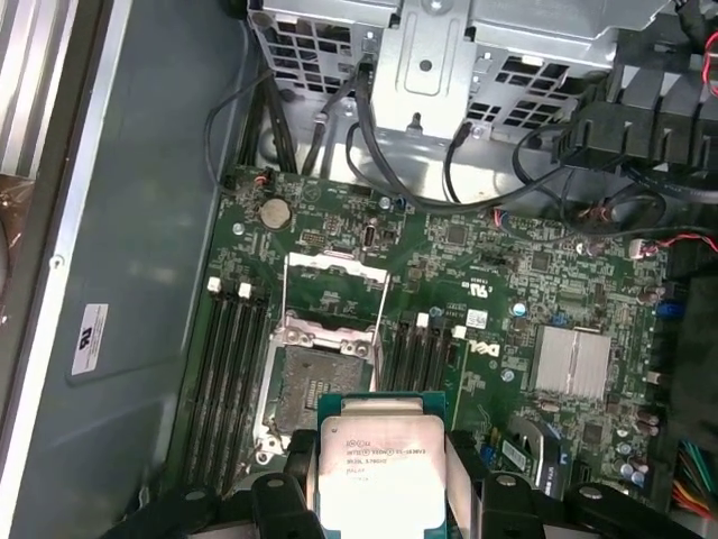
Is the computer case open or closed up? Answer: The computer case is open, with its circuit board exposed.
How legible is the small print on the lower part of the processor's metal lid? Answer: Poorly legible, washed out by glare
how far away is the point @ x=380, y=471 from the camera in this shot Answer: 15.0 cm.
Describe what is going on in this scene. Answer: A black gripper holds an Intel Xeon processor above a green Dell motherboard inside an open computer case. The board has memory slots on both sides of the processor socket, a silver finned heatsink and a round coin battery. Black cables run across the top of the board, near perforated metal panels.
